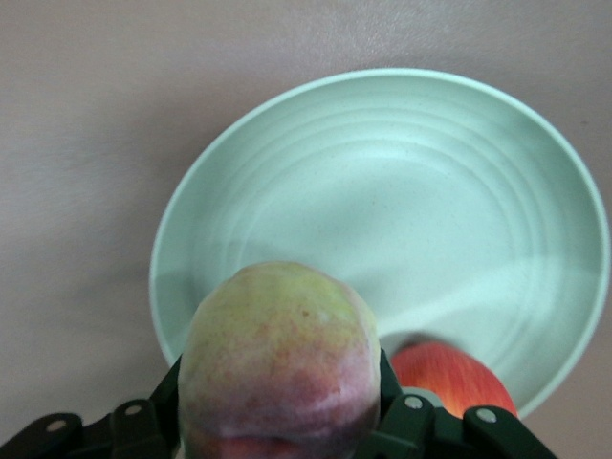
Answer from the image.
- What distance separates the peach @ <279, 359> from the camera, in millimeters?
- The peach @ <279, 359> has a depth from the camera of 111 millimeters.
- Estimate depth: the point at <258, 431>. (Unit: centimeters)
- Along the camera's viewing axis, the point at <258, 431> is 10.3 centimeters out.
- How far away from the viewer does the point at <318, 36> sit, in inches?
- Seen from the camera, the point at <318, 36> lies at a depth of 7.0 inches.
